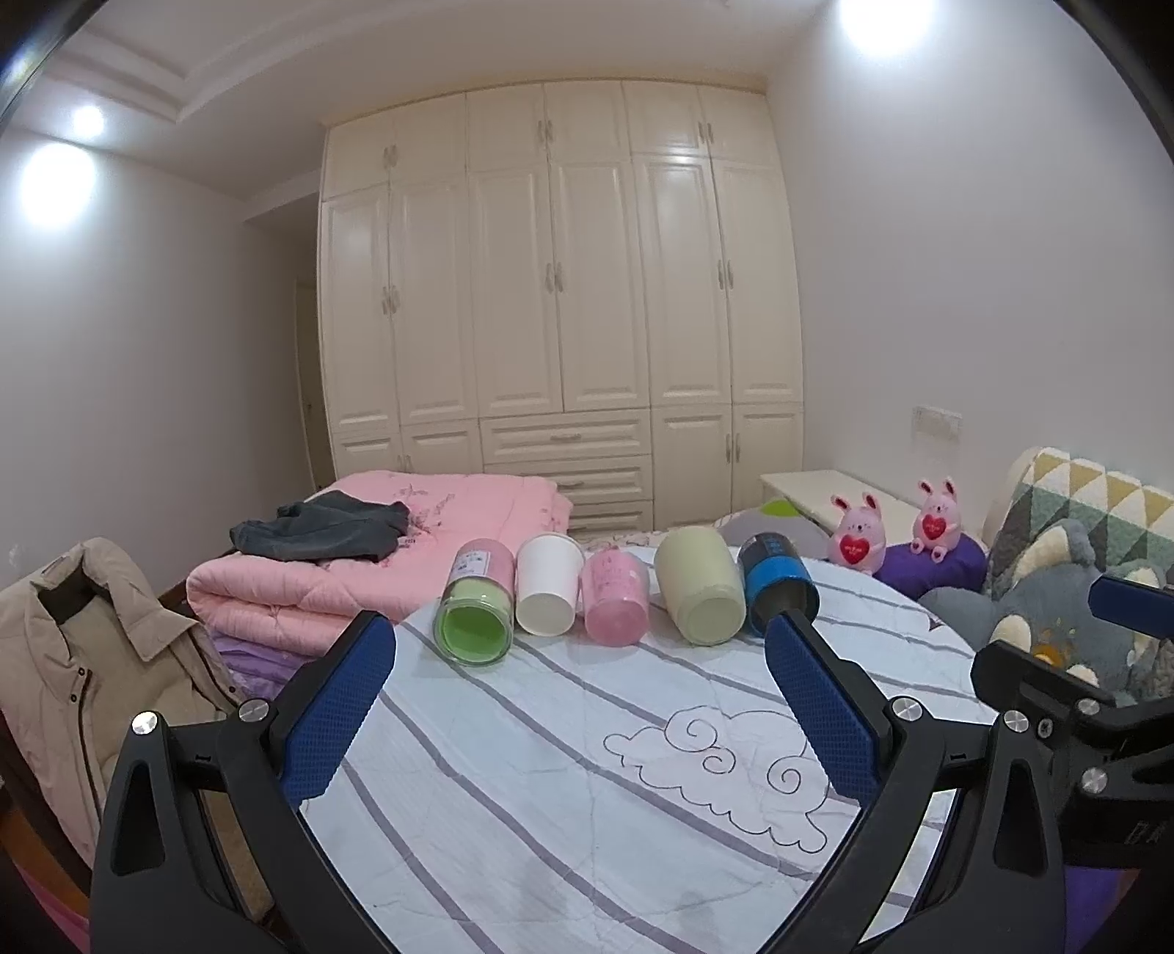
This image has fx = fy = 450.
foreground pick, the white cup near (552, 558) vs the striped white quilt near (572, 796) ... the striped white quilt
